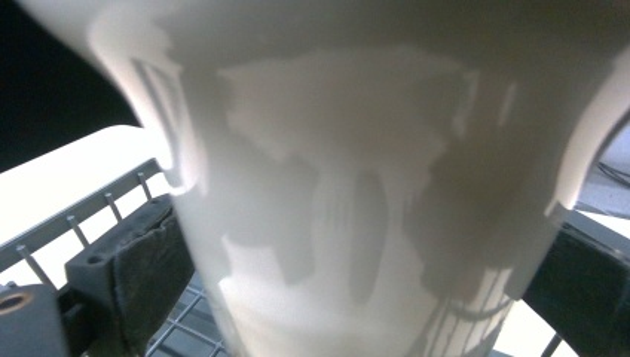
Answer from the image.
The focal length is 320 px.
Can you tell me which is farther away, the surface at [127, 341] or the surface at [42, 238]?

The surface at [42, 238].

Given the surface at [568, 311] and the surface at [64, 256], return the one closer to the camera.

The surface at [568, 311].

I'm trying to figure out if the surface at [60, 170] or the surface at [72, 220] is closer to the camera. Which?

The surface at [72, 220].

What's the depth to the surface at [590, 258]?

Around 0.065 meters.

